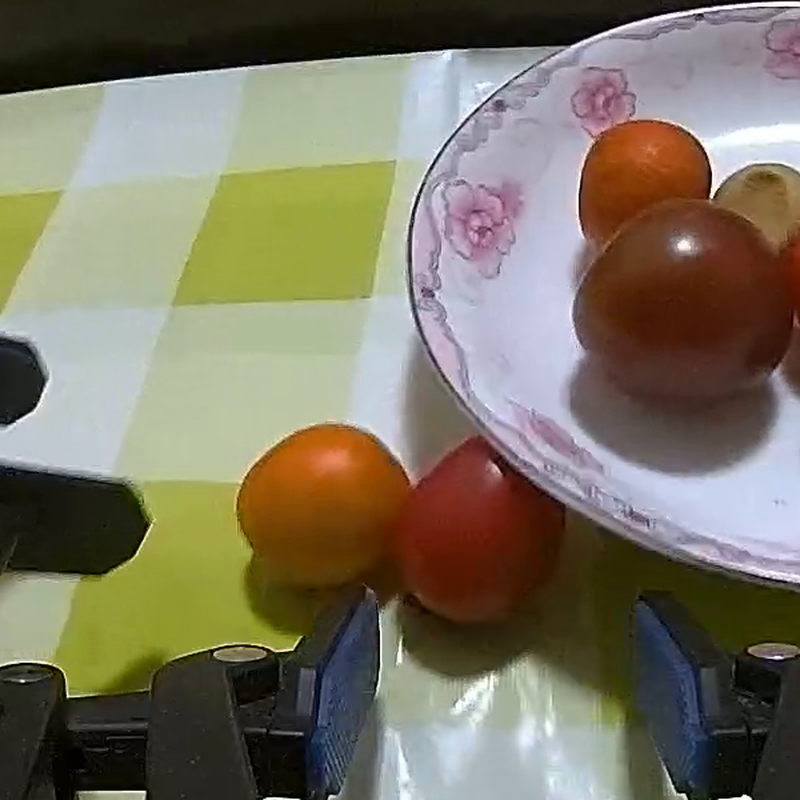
**Question:** If the photo were rotated 180 degrees, would the large dark red tomato near <684, 299> be to the left or right of the orange fruit near <324, 506>?
**Answer:** left

**Question:** If a robot mixed up left and right and fetched what it thought was the right one of the orange fruit near <324, 506> and the large dark red tomato near <684, 299> in this image, which would it bring, the orange fruit near <324, 506> or the large dark red tomato near <684, 299>?
**Answer:** the orange fruit

**Question:** If you scatter-plot the objects' pixel coordinates on matplotlib's default y-up axes without inverting them, which of the large dark red tomato near <684, 299> or the orange fruit near <324, 506> is plotted higher?
**Answer:** the orange fruit

